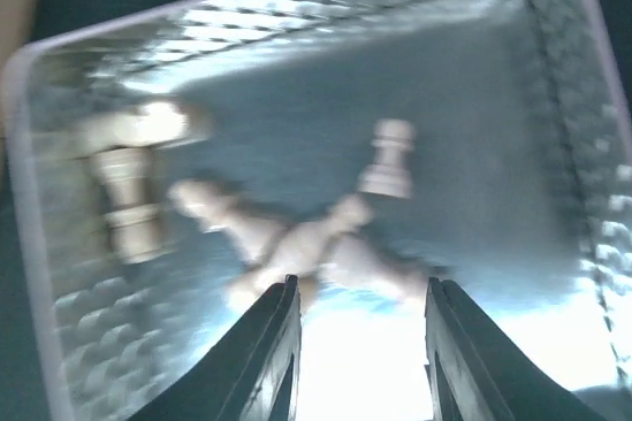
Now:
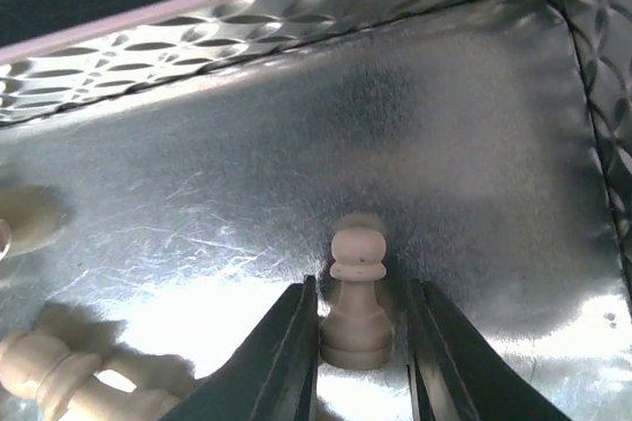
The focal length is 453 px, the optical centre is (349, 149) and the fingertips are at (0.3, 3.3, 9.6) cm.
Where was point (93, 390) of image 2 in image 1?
[237, 210]
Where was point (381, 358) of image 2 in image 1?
[404, 195]
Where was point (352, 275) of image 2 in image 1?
[387, 143]
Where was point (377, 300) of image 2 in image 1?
[404, 165]
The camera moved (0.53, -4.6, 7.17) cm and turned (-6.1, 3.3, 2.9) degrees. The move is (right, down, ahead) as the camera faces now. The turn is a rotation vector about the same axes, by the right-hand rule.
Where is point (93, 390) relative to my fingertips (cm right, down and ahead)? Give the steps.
Match in image 1: (237, 210)
Lens distortion: small
Corrected for the turn = (237, 210) rotated by (6.1, -3.3, -2.9) degrees = (212, 168)
Shift in y = 168 − 390 = -222 px
Pixels from centre = 168 − 149 = 19 px
Depth = (focal length × move down − pixels from centre × move ahead) / shift = (453 × (-4.6) − 19 × 7.17) / (-222) = (-2083.8 − 136.23) / (-222) = -2220.03 / (-222) = 10.0 cm
Right of the camera ≈ -5.8 cm
Down from the camera ≈ 5.4 cm
From the fingertips = (right, down, depth) − fingertips = (-5.8, 5.4, 10.0) − (0.3, 3.3, 9.6) = (-6.1, 2.1, 0.4) cm
Between the fingers? no
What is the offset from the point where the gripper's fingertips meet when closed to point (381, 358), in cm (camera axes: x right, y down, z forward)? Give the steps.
Match in image 1: (404, 195)
Lens distortion: small
Corrected for the turn = (404, 195) rotated by (6.1, -3.3, -2.9) degrees = (378, 144)
Shift in y = 144 − 358 = -214 px
Pixels from centre = 144 − 149 = -5 px
Depth = (focal length × move down − pixels from centre × move ahead) / shift = (453 × (-4.6) − (-5) × 7.17) / (-214) = (-2083.8 − (-35.85)) / (-214) = -2047.95 / (-214) = 9.6 cm
Right of the camera = (x − centre x) × depth / focal length = (381 − 349) × 9.6 / 453 = 0.7 cm
Down from the camera = (y − centre y) × depth / focal length = (358 − 149) × 9.6 / 453 = 4.4 cm
From the fingertips = (right, down, depth) − fingertips = (0.7, 4.4, 9.6) − (0.3, 3.3, 9.6) = (0.4, 1.1, 0.0) cm
Between the fingers? yes
